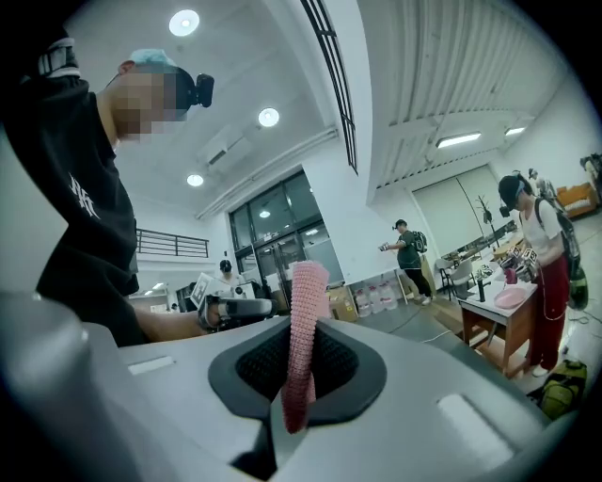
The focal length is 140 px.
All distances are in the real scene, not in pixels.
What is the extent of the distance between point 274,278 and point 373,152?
4266 millimetres

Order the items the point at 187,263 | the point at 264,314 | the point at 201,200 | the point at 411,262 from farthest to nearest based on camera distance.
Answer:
the point at 201,200 → the point at 187,263 → the point at 411,262 → the point at 264,314

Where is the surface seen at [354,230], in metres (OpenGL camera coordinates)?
(1.412, 0.378, -3.514)

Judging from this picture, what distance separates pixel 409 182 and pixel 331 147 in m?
2.571

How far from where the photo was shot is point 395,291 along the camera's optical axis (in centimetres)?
271.3

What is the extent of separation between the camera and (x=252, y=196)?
16.894 ft

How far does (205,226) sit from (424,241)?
764.8cm

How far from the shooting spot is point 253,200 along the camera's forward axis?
536.2cm

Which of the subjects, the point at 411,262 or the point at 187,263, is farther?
the point at 187,263

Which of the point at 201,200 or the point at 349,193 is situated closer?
the point at 349,193

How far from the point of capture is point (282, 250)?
4.659 m

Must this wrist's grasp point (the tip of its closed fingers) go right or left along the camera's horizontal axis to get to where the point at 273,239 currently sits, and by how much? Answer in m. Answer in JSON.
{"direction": "left", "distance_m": 0.875}

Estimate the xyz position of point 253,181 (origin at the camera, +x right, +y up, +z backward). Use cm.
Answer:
(-166.8, 231.0, -476.2)

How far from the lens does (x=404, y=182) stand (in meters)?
3.091

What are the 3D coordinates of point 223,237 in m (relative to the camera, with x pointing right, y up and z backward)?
(-3.033, 0.284, -5.259)

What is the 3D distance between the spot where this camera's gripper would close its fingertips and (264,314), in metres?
0.126

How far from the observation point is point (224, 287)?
0.860 feet

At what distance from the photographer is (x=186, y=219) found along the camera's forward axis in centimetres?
491.6

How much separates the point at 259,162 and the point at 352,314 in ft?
18.122

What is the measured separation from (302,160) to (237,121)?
2379mm

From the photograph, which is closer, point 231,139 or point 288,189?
point 231,139

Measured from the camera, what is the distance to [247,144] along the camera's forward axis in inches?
144.72

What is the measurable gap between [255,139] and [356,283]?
5184 millimetres

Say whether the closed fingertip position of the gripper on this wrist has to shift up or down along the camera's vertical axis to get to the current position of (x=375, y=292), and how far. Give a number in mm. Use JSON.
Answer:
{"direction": "down", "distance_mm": 944}

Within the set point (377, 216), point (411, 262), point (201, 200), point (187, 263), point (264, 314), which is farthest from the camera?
point (201, 200)

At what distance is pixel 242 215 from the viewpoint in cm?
555.6

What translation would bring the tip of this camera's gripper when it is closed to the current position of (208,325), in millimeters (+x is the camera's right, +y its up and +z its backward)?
(-156, -91, -102)
